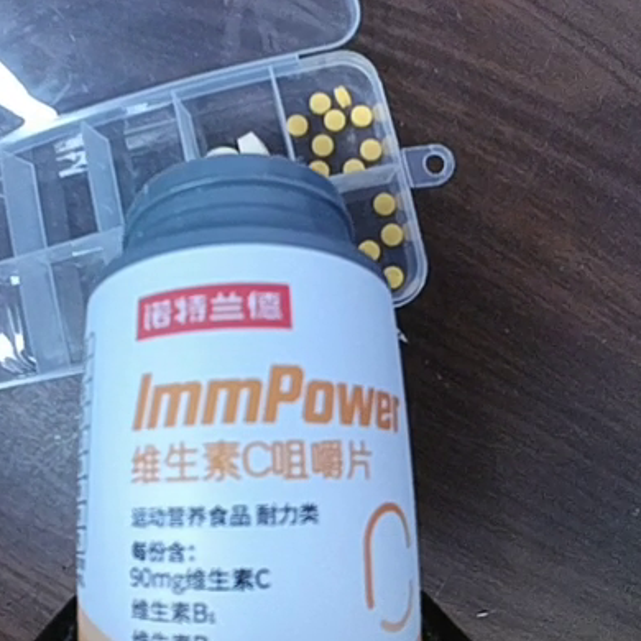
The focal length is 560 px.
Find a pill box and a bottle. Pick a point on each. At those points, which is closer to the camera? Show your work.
Pill box: pixel (74, 64), depth ≈ 15.2 cm
Bottle: pixel (250, 557), depth ≈ 5.8 cm
Compare the depths: 5.8 < 15.2
Closer to the camera: bottle
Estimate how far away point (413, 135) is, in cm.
14.2
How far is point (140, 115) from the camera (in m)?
0.138
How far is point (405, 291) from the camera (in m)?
0.132
